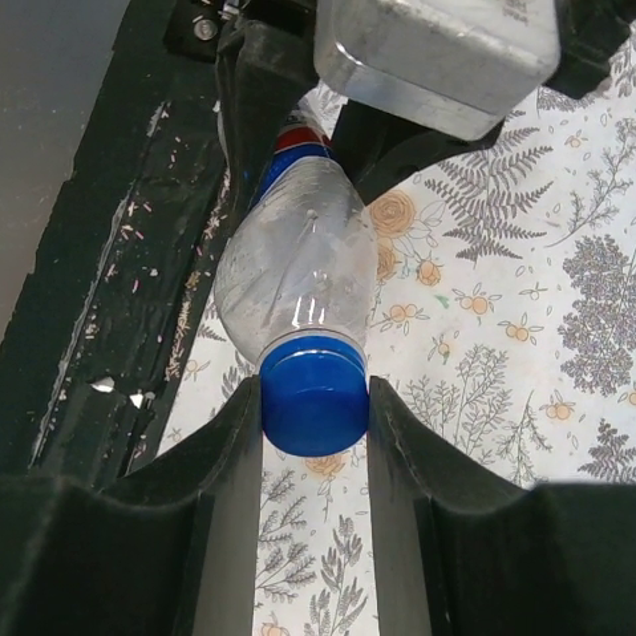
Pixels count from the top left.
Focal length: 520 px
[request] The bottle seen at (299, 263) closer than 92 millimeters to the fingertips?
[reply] Yes
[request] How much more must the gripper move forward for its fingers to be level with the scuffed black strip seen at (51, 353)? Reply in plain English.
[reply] 149 millimeters or so.
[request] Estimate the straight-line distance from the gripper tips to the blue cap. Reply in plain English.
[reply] The gap is 16 millimeters.
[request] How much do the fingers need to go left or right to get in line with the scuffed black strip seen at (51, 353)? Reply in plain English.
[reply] 203 millimeters left to line up with the scuffed black strip seen at (51, 353).
